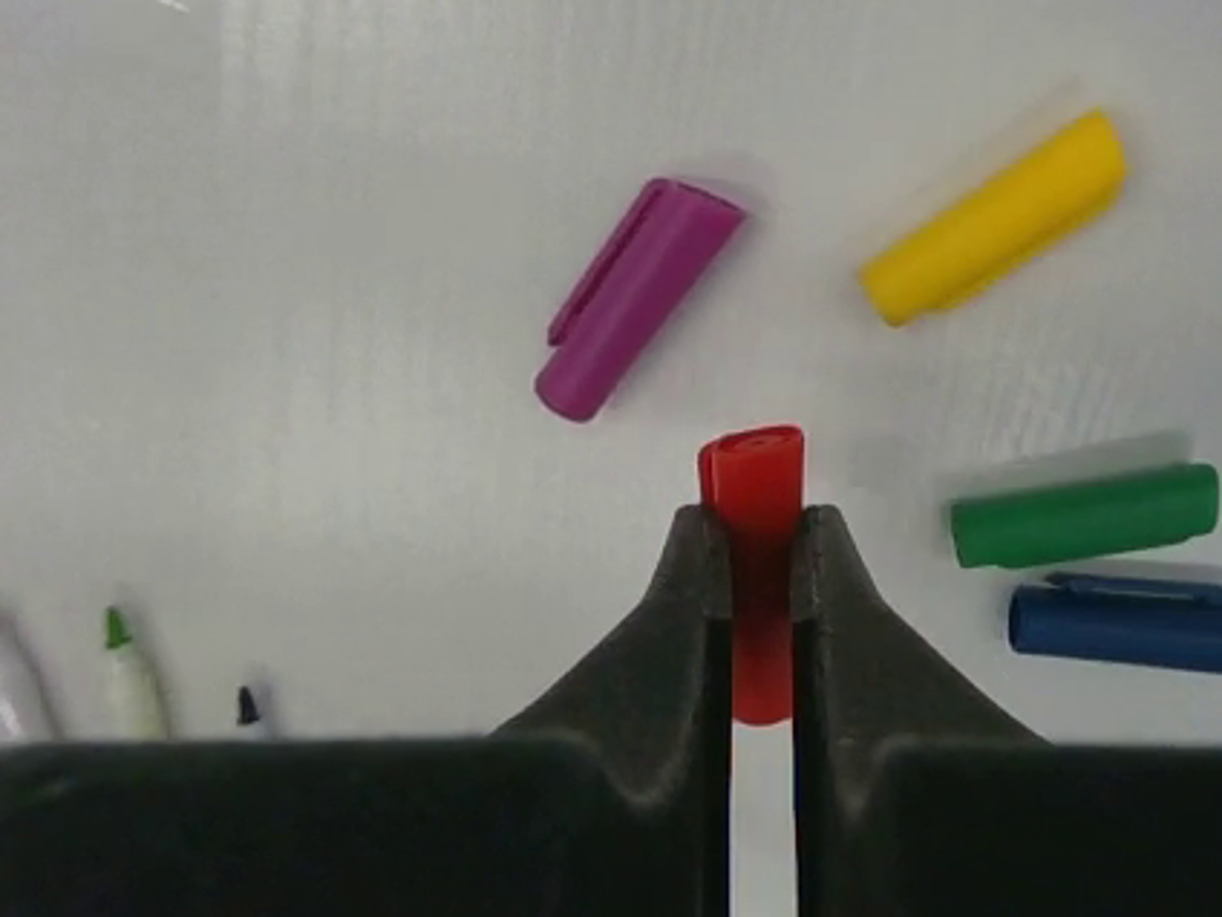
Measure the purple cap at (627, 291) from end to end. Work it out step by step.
True size ≈ 4.1 cm
Edges: (545, 401), (703, 191)
Size in the image = √((703 - 545)² + (401 - 191)²) = 263 px
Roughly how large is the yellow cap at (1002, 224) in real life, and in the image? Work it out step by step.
True size ≈ 4.2 cm
Edges: (877, 310), (1120, 144)
Size in the image = √((1120 - 877)² + (310 - 144)²) = 294 px
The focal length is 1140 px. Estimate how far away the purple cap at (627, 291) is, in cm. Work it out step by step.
Depth = focal length · true size / size in the image = 1140 · 4.1 / 263 = 17.8 cm
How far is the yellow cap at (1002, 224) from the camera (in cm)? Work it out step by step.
Depth = focal length · true size / size in the image = 1140 · 4.2 / 294 = 16.3 cm
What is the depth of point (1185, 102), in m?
0.165
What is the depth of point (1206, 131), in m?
0.166
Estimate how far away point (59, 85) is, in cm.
16.5
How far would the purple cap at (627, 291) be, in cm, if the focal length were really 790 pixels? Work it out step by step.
Depth = focal length · true size / size in the image = 790 · 4.1 / 263 = 12.3 cm
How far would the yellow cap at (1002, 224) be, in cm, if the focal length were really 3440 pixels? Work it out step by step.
Depth = focal length · true size / size in the image = 3440 · 4.2 / 294 = 49.1 cm
